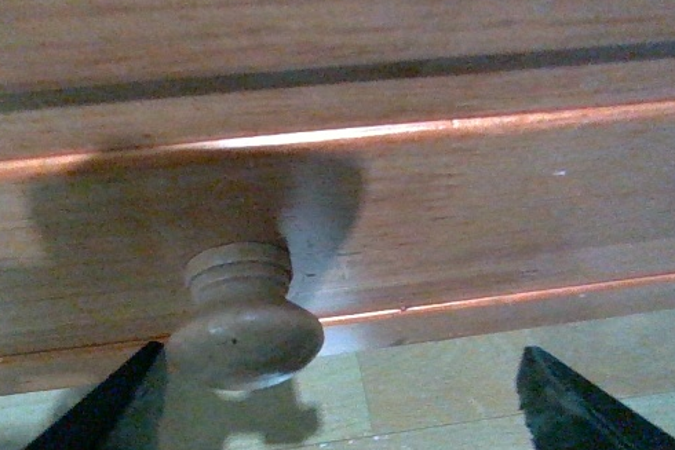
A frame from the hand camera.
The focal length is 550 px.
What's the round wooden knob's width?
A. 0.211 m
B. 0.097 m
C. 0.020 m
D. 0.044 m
C
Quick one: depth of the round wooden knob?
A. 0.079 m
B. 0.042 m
A
